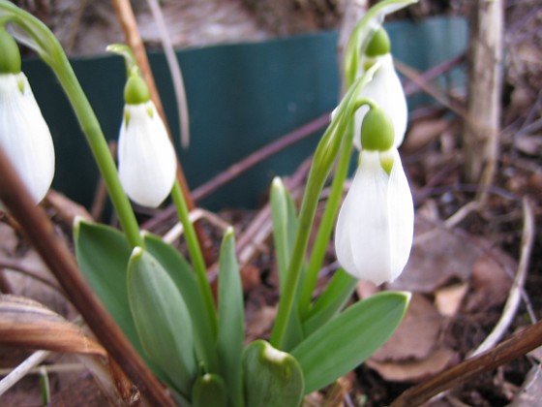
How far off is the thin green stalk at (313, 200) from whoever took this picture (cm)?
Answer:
17.4 cm
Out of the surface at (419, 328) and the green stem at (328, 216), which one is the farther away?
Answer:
the surface at (419, 328)
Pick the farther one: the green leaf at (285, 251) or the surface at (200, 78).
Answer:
the surface at (200, 78)
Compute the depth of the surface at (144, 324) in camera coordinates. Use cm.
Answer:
18.5 cm
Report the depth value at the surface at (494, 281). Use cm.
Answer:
25.7 cm
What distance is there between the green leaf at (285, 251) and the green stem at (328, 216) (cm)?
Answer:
1.7 cm
